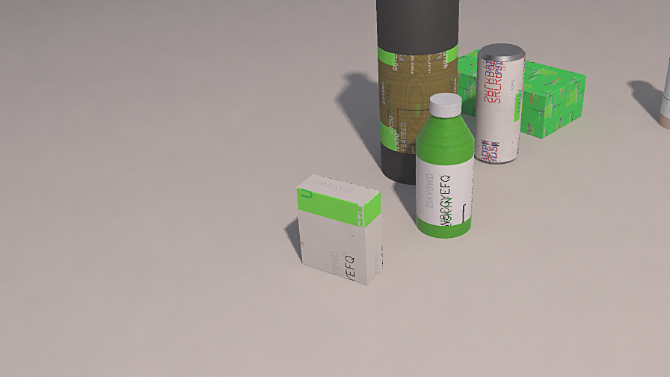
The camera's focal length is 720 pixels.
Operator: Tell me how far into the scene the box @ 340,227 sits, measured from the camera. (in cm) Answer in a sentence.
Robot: In camera coordinates, the box @ 340,227 has a depth of 65.7 cm.
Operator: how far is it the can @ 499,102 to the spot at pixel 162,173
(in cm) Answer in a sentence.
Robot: The real-world distance between the can @ 499,102 and the spot at pixel 162,173 is approximately 41.2 cm.
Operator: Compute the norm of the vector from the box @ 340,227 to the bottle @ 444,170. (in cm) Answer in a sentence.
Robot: The distance from the box @ 340,227 to the bottle @ 444,170 is 11.9 cm.
